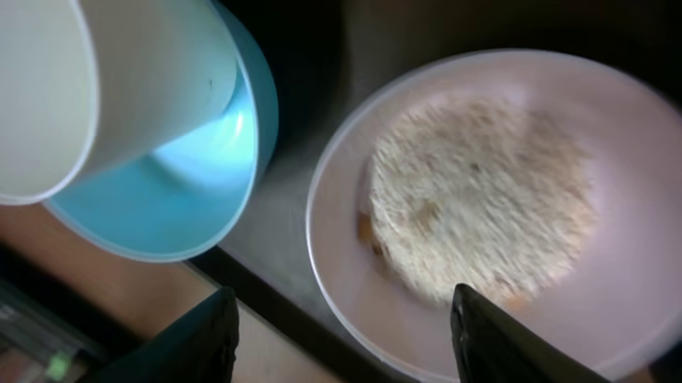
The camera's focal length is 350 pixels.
- end-effector offset to the cup (meters): left: 0.051, up: 0.064, forward: 0.013
- jaw tips to the blue bowl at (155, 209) forward along the approach axis (meters): 0.079
- left or right from the gripper to the blue bowl: left
